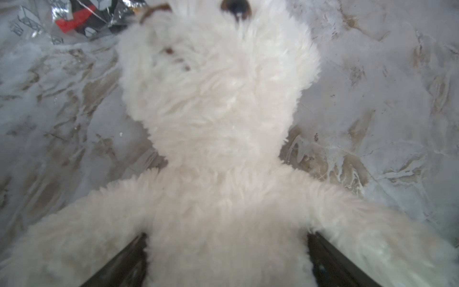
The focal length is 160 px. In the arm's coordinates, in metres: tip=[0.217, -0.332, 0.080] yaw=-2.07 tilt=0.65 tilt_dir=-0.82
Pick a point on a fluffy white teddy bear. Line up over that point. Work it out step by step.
Fluffy white teddy bear: pixel (220, 63)
Where the gripper would land: (208, 216)
Offset right in the image ≈ -0.009 m (measured parallel to the ground, though from here the point appears right of the landing spot)
Offset up in the image ≈ 0.085 m
Image right, in the arm's axes = (cos(yaw), sin(yaw)) = (cos(-2.07), sin(-2.07)) = (-0.479, -0.878)
Image up, in the arm's axes = (-sin(yaw), cos(yaw)) = (0.878, -0.479)
Move = offset right · image right + offset up · image up = -0.009 · (-0.479, -0.878) + 0.085 · (0.878, -0.479) = (0.079, -0.033) m
Target = tip + move = (0.217, -0.332) + (0.079, -0.033) = (0.296, -0.365) m
Length of the move = √(0.079² + (-0.033)²) = 0.086 m
Already lined up (within 0.02 m)? 0.086 ≥ 0.02, so no
